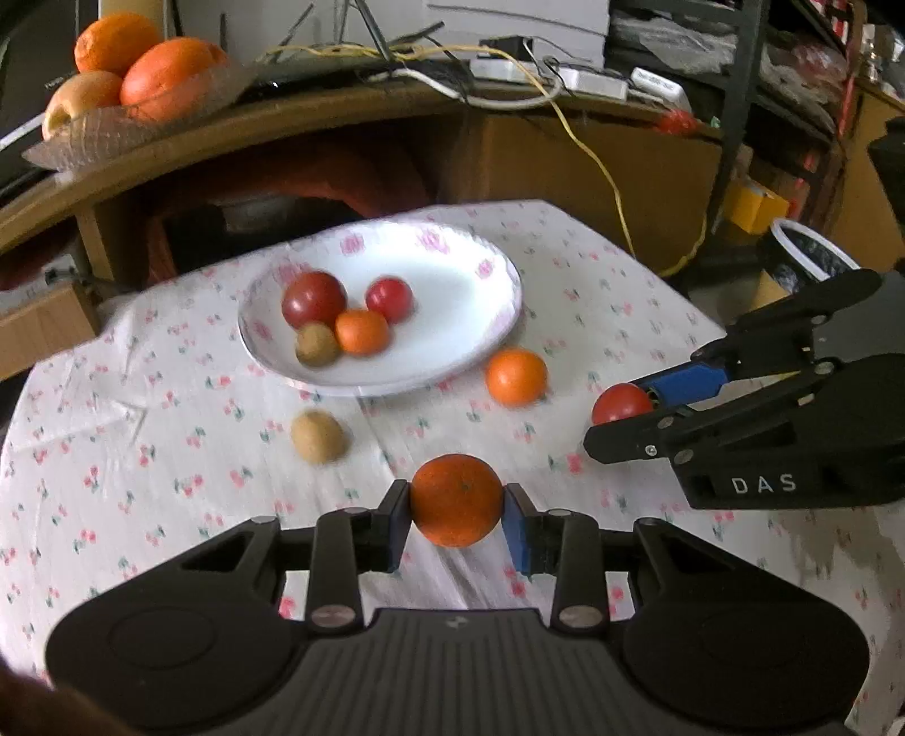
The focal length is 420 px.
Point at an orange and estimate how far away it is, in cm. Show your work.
Location: (455, 499)
Edge pixels: (457, 453), (457, 548)
Size in the image = 548 − 453 = 95 px
Real size ≈ 3.4 cm
Depth = focal length × real size ÷ size in the image = 420 × 3.4 ÷ 95 = 15.0 cm
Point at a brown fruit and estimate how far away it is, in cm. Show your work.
Location: (317, 436)
Edge pixels: (300, 413), (336, 461)
Size in the image = √((336 − 300)² + (461 − 413)²) = 60 px
Real size ≈ 3.0 cm
Depth = focal length × real size ÷ size in the image = 420 × 3.0 ÷ 60 = 21.0 cm
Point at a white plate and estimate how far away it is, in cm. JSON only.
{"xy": [452, 265], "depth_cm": 30.7}
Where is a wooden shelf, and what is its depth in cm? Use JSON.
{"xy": [339, 114], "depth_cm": 29.4}
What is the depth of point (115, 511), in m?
0.171
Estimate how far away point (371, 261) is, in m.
0.314
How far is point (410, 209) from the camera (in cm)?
48.5
